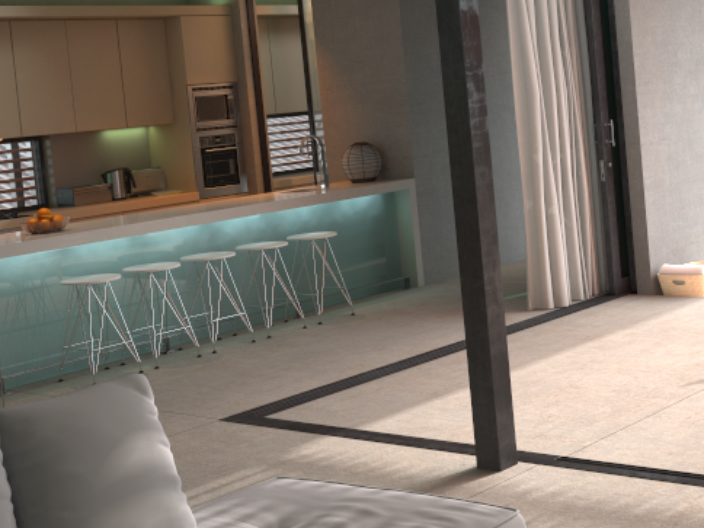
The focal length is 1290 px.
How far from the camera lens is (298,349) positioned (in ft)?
27.6

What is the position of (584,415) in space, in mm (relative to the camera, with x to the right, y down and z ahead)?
(1103, 717, 6110)

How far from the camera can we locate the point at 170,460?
3509 mm

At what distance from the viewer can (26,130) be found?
1057cm

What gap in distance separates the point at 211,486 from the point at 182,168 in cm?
650

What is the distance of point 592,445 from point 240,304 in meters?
4.09

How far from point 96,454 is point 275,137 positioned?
1014 cm

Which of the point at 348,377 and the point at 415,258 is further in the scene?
the point at 415,258

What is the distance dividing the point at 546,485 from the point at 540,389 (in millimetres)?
1710

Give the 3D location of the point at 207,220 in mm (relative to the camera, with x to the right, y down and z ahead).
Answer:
(-1004, -307, 9009)

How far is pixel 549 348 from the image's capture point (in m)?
7.75

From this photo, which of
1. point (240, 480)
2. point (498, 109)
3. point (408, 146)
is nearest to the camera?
point (240, 480)

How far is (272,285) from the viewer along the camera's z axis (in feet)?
29.7

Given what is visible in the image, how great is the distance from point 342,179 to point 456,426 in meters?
5.29

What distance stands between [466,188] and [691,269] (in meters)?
4.35

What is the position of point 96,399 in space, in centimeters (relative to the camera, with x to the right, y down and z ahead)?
(-66, 35, 343)

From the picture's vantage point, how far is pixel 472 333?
5274 millimetres

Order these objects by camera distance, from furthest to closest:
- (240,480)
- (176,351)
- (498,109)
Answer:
(498,109)
(176,351)
(240,480)

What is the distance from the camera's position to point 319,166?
39.8ft

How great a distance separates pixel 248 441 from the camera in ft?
20.4

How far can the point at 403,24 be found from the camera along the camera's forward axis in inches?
413

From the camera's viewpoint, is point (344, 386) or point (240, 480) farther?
point (344, 386)

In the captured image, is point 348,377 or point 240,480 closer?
point 240,480
